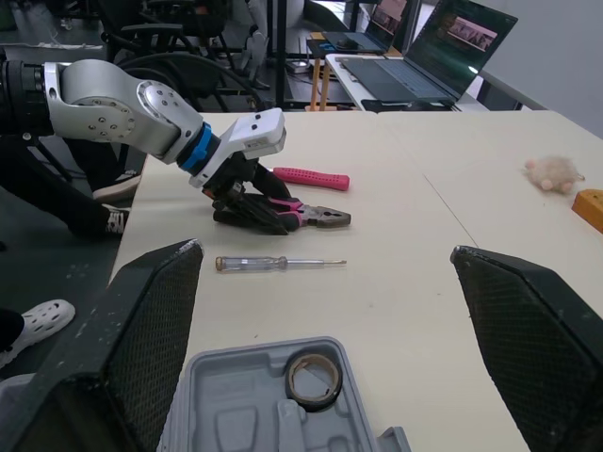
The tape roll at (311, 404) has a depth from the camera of 10.0in.
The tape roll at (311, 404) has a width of 1.6in.
